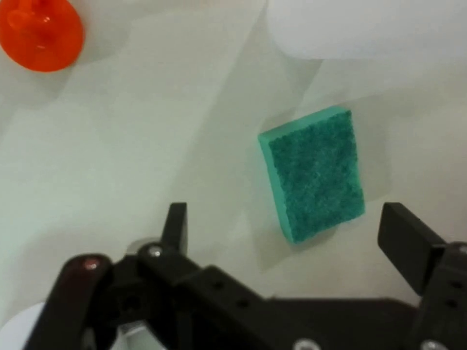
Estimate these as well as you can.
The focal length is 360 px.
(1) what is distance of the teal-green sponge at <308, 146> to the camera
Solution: about 23.3cm
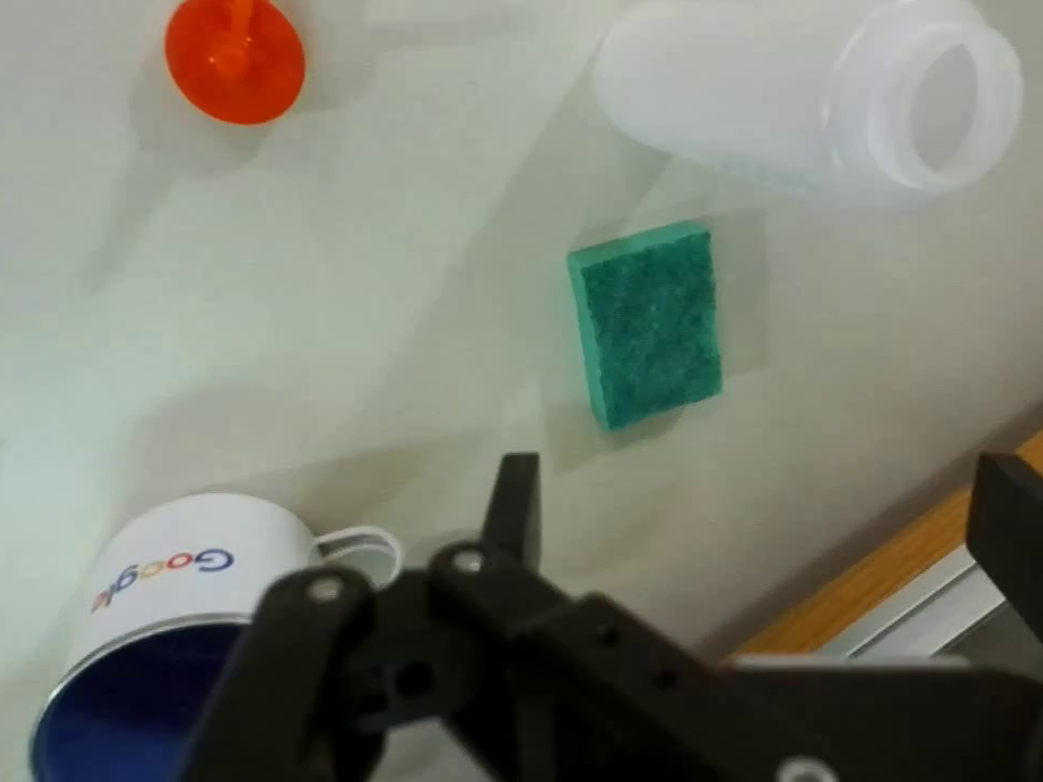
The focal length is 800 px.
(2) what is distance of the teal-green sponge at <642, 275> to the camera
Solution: about 33.4cm
